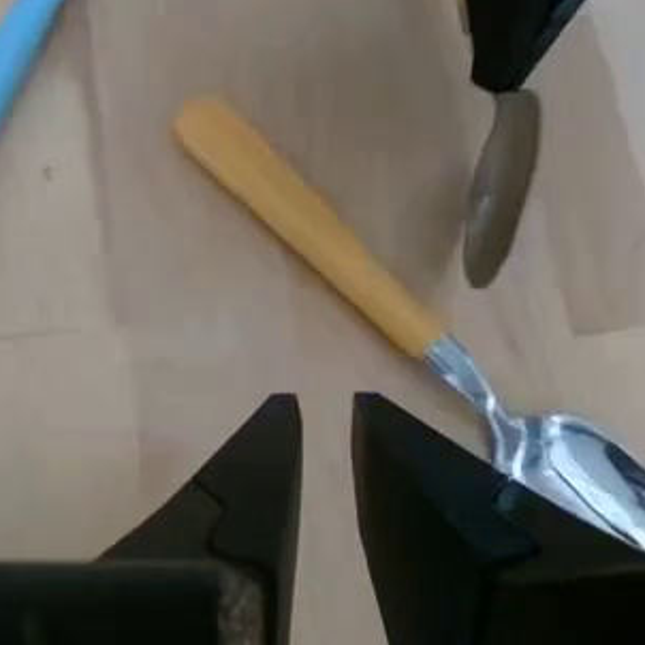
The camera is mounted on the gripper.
Q: After the wrist spins the camera 180 degrees about its viewing axis, where does the orange handle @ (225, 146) appear, left or right?
A: right
Q: Which way does the orange handle travel if it's shoved inward, toward the photo's middle, left or right?
A: right
